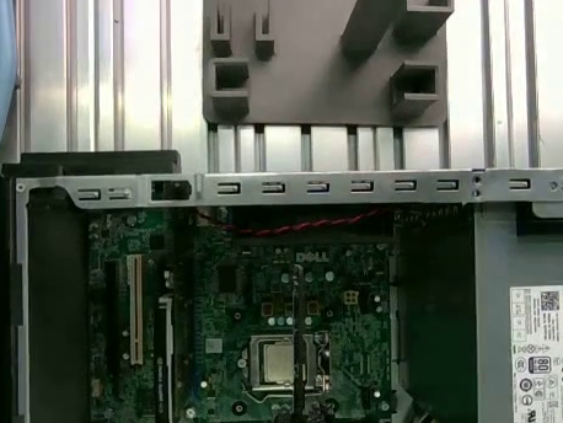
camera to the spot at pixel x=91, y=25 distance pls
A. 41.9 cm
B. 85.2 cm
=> A
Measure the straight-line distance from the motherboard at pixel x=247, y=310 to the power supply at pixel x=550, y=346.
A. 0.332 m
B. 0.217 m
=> B
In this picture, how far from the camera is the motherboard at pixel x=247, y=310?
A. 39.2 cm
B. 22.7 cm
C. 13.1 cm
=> A
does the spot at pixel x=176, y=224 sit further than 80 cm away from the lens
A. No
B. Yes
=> A
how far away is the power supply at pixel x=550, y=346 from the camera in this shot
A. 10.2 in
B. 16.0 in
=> A
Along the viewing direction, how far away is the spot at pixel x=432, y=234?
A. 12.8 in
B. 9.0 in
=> A
